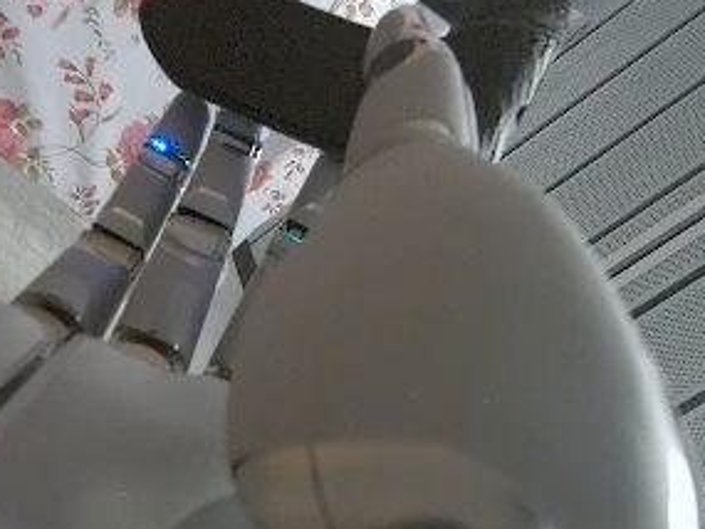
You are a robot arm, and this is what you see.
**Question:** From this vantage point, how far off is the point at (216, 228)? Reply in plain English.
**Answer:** Around 0.13 metres.

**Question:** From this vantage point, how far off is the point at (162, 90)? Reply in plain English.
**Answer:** Around 0.75 metres.

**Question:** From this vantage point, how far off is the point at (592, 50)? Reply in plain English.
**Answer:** Around 1.83 metres.

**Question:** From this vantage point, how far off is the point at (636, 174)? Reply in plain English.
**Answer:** Around 1.54 metres.

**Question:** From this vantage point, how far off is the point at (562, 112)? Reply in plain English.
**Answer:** Around 1.75 metres.

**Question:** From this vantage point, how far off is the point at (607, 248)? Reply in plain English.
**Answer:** Around 1.47 metres.

